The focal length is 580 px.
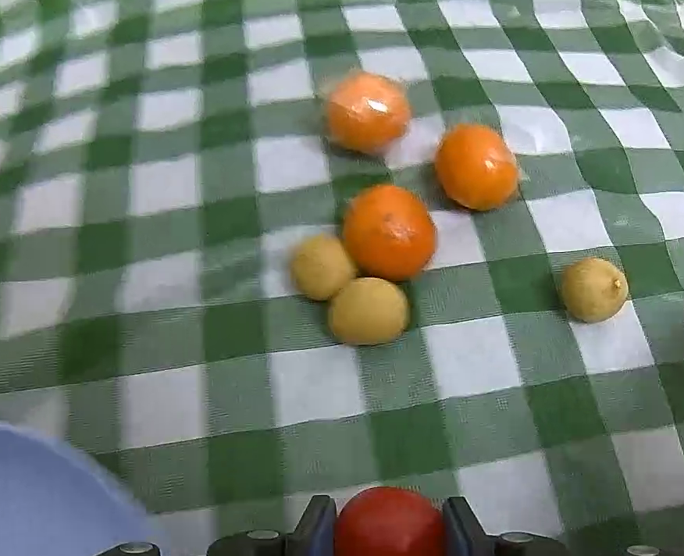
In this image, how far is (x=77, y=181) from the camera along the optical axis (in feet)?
0.878

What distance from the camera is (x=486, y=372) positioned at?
0.211m

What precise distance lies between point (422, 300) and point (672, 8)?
310mm

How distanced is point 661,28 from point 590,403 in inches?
11.18

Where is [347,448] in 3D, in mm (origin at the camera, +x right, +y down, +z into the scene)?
(1, 60, 198)

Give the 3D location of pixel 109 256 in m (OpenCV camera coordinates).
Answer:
(-0.103, -0.012, 0.244)

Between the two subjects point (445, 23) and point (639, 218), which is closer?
point (639, 218)

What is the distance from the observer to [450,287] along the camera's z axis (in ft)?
0.765

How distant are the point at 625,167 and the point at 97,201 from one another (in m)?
0.257

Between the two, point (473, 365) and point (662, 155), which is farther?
point (662, 155)

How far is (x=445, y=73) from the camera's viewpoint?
0.297 metres

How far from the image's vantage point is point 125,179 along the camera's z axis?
0.269 m

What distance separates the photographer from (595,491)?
0.592ft

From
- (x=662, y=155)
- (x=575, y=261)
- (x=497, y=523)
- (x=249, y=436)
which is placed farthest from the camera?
(x=662, y=155)

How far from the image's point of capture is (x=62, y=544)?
16.8 centimetres

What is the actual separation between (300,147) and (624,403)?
0.185 metres

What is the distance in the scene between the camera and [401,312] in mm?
215

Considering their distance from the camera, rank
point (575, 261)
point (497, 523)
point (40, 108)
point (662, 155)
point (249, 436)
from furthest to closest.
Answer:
point (40, 108)
point (662, 155)
point (575, 261)
point (249, 436)
point (497, 523)

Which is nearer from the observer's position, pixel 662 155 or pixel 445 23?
pixel 662 155

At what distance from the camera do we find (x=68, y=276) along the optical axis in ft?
0.778

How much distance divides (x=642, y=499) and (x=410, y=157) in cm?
18.0

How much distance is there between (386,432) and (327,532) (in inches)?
3.45

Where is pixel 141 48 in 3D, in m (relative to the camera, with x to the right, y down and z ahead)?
(-0.126, -0.147, 0.331)
